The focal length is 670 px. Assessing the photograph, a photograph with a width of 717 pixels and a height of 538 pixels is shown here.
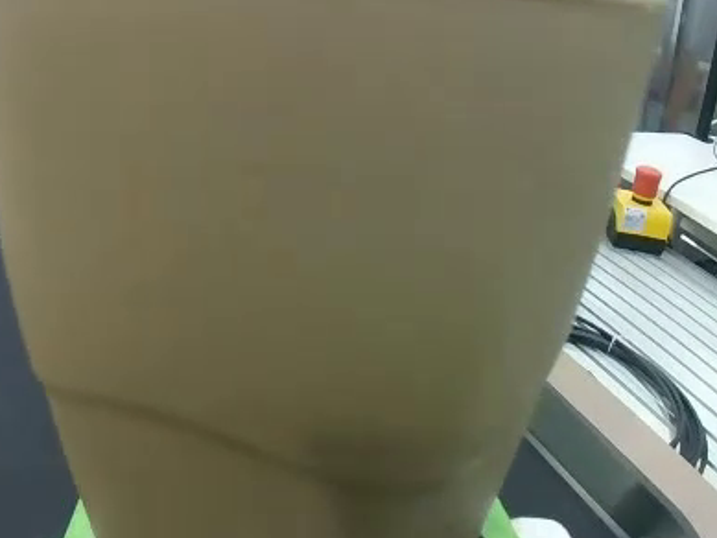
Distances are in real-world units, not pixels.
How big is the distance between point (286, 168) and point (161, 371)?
0.026 meters

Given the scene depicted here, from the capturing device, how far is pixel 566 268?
71 mm

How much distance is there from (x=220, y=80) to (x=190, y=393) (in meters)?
0.033

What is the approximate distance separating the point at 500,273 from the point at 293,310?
21 mm

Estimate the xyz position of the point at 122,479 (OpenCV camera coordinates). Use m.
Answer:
(-0.030, 0.027, 0.079)

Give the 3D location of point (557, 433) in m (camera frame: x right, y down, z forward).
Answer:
(0.074, 0.060, 0.236)

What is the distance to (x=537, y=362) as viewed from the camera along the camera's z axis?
7.8 centimetres

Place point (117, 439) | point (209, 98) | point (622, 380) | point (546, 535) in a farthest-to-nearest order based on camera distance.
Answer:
point (622, 380) → point (546, 535) → point (117, 439) → point (209, 98)

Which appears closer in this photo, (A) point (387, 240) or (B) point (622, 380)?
(A) point (387, 240)

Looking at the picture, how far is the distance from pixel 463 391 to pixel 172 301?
0.033m

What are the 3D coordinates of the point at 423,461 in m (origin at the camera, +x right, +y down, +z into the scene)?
(0.008, 0.023, 0.077)

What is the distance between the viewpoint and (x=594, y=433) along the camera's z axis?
0.753 feet

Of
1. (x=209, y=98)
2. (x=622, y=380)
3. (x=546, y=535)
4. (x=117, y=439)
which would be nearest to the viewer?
(x=209, y=98)

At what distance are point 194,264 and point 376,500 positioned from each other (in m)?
0.038

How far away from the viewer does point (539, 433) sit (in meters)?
0.239

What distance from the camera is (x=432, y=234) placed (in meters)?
0.062

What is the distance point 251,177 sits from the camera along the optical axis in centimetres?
5.7

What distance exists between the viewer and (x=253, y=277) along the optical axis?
61 millimetres

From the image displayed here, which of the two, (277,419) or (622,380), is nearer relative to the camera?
(277,419)

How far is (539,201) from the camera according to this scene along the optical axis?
0.210 feet

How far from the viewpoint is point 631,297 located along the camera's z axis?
27.45 inches
